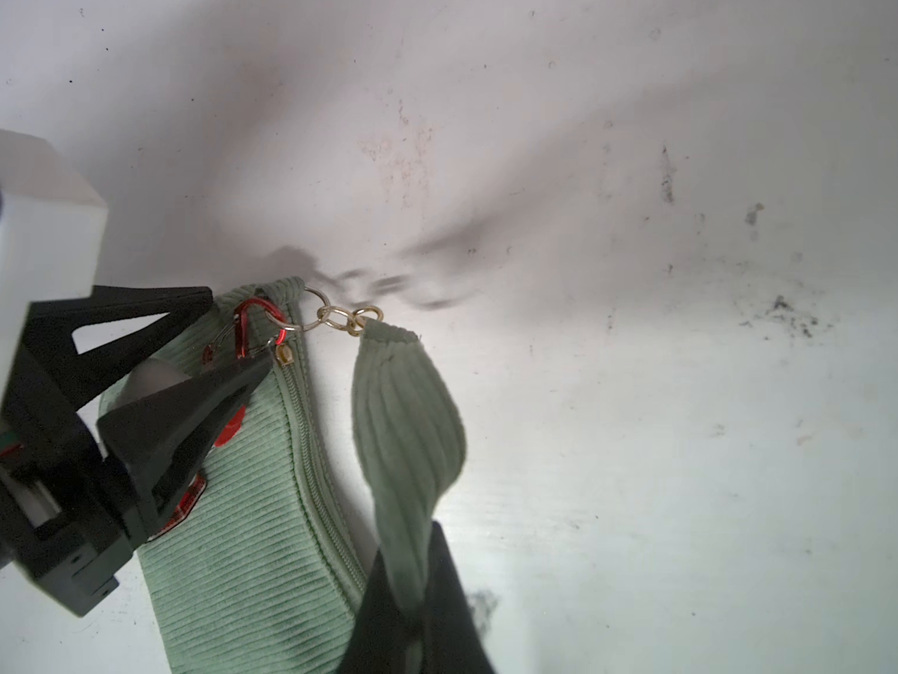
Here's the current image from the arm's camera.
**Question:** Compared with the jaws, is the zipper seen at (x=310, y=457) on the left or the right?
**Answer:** left

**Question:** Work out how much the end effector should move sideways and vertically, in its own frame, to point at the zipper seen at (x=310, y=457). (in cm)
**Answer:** left 5.4 / down 6.6

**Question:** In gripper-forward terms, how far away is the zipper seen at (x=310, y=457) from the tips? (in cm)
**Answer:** 9.2

